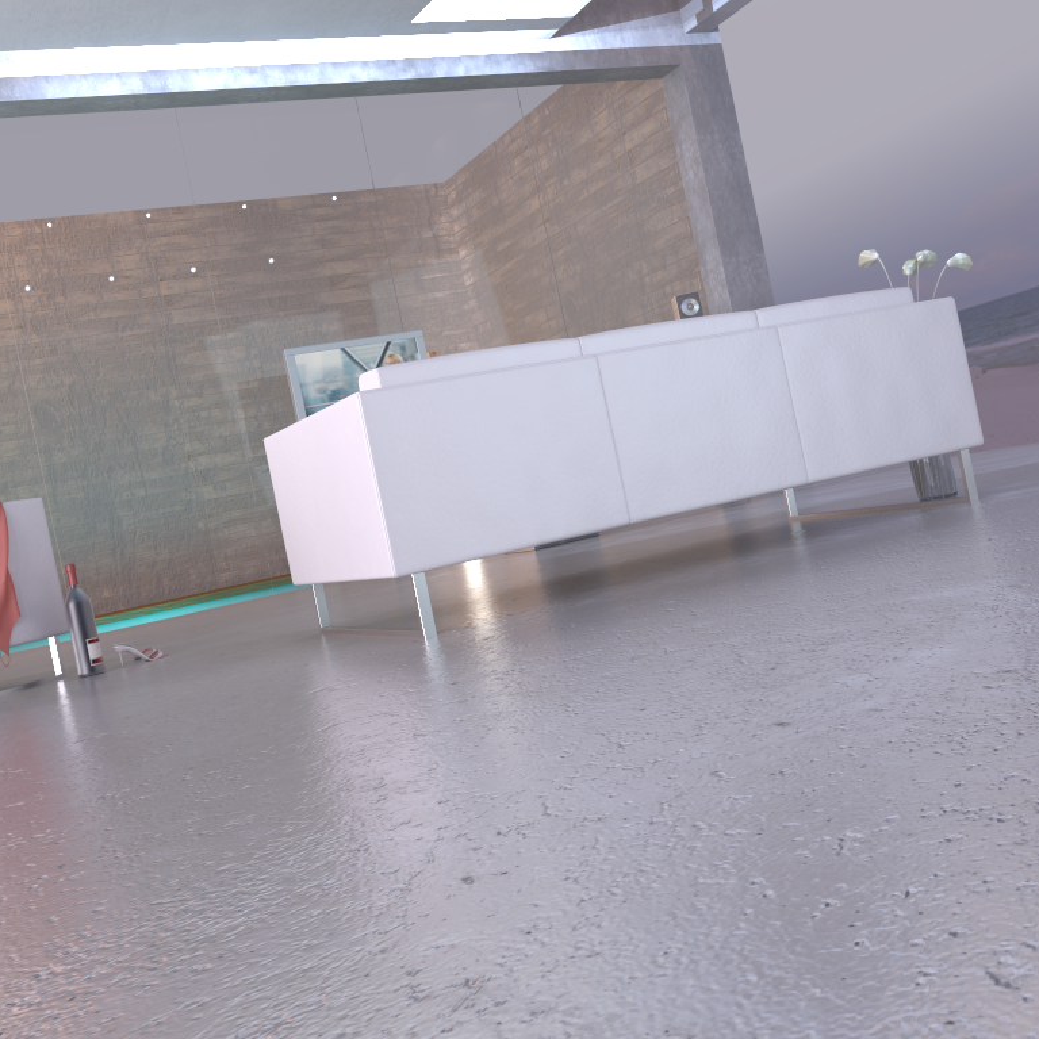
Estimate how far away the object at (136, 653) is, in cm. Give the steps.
Endpoints: (118, 654), (164, 654)
Physical size: about 18.1 cm
Apparent size = 164 - 118 = 46 px
Focal length: about 1200 px
Depth = focal length * physical size / apparent size = 1200 * 18.1 / 46 = 472.2 cm
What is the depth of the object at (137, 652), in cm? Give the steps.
Endpoints: (114, 649), (160, 653)
Physical size: about 19.2 cm
Apparent size = sqrt((160 - 114)^2 + (653 - 649)^2) = 46 px
Depth = focal length * physical size / apparent size = 1200 * 19.2 / 46 = 500.9 cm
